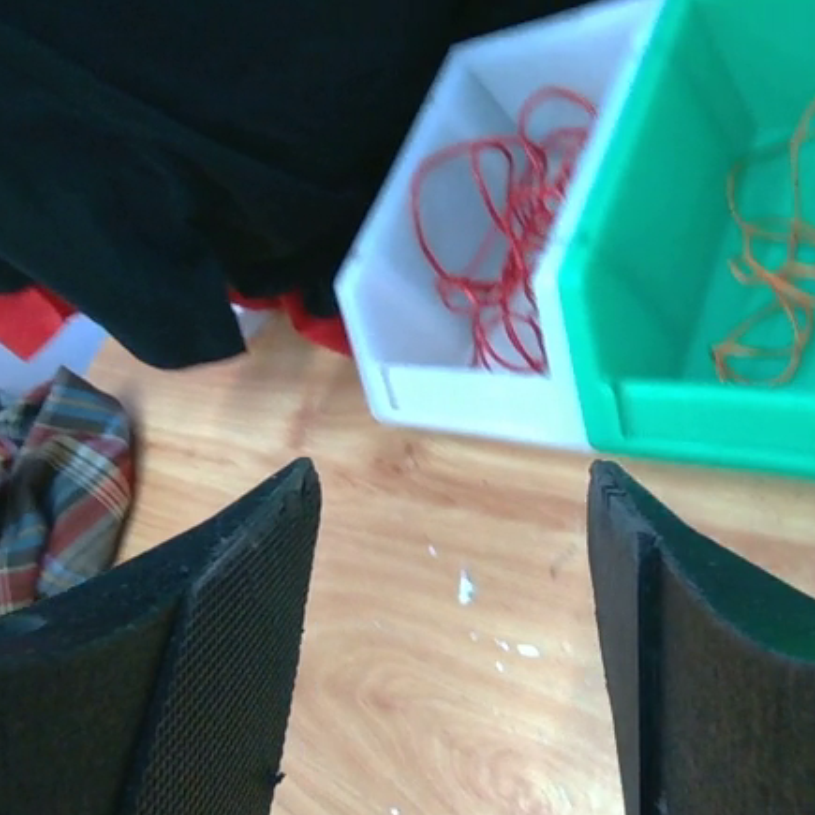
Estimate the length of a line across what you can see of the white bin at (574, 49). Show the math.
Real span ~ 18.8 cm
Edge pixels: (452, 432), (519, 28)
Apparent span = sqrt((519 - 452)**2 + (432 - 28)**2) = 410 px
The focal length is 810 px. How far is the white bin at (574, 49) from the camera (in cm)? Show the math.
Distance from the camera = focal length * real span / apparent span = 810 * 18.8 / 410 = 37.1 cm
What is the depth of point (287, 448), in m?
0.454
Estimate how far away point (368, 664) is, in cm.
34.3
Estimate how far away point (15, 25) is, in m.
0.291
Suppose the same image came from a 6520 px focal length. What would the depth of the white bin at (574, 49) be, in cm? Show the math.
Distance from the camera = focal length * real span / apparent span = 6520 * 18.8 / 410 = 299.0 cm
